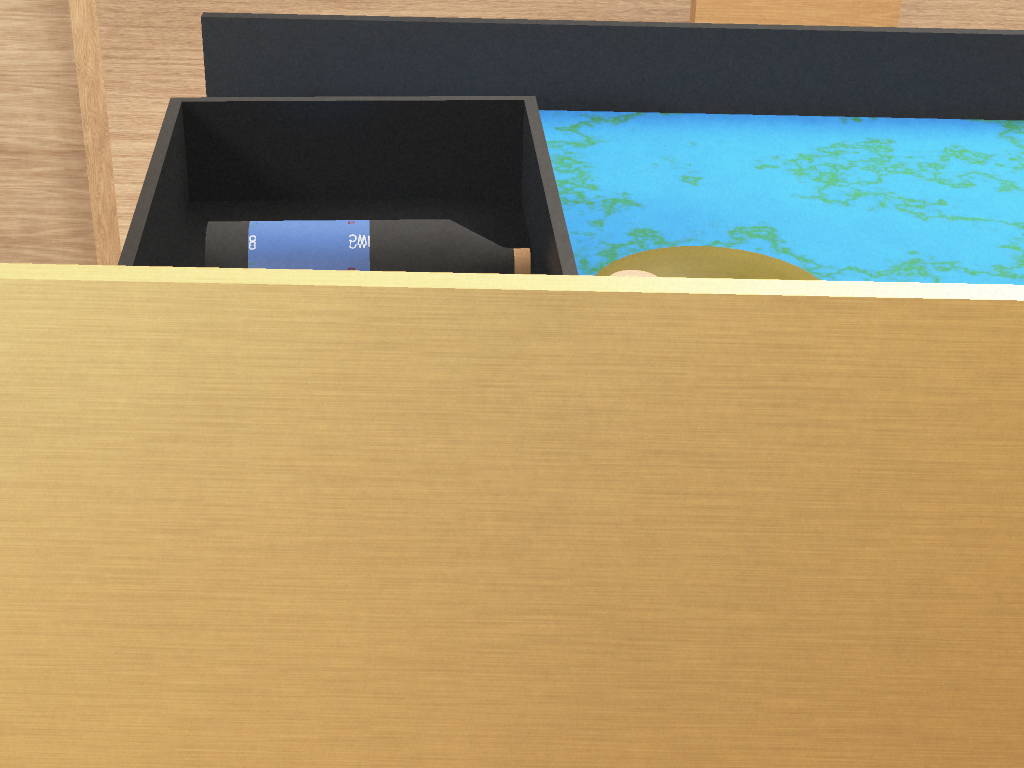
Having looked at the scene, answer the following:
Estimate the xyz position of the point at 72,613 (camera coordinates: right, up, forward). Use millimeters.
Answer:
(-272, -142, 1046)

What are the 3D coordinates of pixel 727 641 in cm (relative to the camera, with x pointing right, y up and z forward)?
(13.4, -16.0, 105.3)

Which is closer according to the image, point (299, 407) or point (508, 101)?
point (299, 407)

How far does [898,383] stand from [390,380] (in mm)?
289

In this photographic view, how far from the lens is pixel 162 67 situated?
4599 mm

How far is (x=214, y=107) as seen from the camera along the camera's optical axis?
1845 mm

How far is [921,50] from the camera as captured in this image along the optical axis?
214.5cm

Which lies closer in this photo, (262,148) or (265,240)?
(265,240)

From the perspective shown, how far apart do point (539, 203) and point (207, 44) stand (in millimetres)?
664

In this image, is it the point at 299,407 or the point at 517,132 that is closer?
the point at 299,407

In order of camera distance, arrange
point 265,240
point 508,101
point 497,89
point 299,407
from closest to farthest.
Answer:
point 299,407 < point 265,240 < point 508,101 < point 497,89

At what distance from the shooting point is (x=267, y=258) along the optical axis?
1603 mm

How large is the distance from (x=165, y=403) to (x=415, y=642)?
220 mm

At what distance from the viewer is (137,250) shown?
1.501 metres

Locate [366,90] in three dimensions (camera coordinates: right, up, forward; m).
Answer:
(-0.187, 0.378, 2.177)

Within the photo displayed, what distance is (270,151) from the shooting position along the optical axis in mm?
1874

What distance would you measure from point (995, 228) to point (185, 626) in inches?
45.61

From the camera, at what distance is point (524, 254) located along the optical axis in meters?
1.652

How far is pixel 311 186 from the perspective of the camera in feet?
6.225

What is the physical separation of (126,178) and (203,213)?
2.130 metres

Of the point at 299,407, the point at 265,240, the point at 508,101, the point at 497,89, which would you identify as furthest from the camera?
the point at 497,89

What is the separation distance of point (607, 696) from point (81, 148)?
6.141 ft

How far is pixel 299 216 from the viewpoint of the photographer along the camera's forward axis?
6.118 ft
